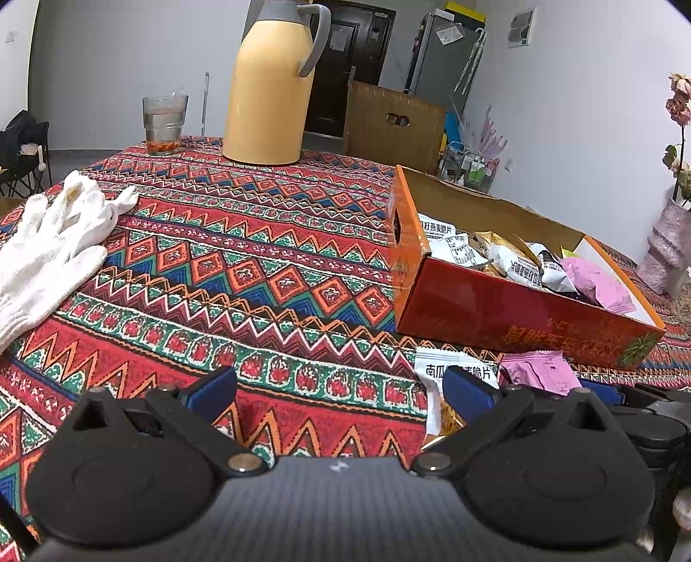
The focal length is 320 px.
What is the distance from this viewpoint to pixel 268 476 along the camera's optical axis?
0.055 meters

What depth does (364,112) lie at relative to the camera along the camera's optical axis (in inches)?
39.35

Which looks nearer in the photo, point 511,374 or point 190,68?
point 511,374

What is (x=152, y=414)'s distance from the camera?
0.078 metres

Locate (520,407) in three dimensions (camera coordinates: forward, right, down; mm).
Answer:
(80, 53, 35)

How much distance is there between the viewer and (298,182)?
453mm

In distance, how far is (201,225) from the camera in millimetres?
303

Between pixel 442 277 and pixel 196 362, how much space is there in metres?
0.165

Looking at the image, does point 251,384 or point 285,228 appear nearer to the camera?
point 251,384

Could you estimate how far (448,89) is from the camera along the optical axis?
8.047 ft

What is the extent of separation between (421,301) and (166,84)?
3.014 meters

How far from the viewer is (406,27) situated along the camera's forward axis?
333.6 centimetres

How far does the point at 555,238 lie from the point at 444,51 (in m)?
2.829

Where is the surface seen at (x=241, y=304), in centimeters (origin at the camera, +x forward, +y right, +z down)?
(22.7, -7.3, 1.2)

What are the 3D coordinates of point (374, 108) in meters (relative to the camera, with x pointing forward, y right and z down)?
(1.005, 0.117, -0.632)

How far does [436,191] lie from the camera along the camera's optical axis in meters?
0.392

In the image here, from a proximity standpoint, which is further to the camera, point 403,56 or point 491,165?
point 403,56

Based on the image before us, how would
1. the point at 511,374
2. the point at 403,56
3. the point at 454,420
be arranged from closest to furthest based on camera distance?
the point at 454,420
the point at 511,374
the point at 403,56

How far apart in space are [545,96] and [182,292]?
6.467ft

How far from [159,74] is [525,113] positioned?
9.389 ft

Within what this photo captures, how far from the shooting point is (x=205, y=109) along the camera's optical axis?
2.247 meters

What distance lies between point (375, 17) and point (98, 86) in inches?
142.64

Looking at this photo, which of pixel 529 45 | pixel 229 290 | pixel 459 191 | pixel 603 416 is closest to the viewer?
pixel 603 416
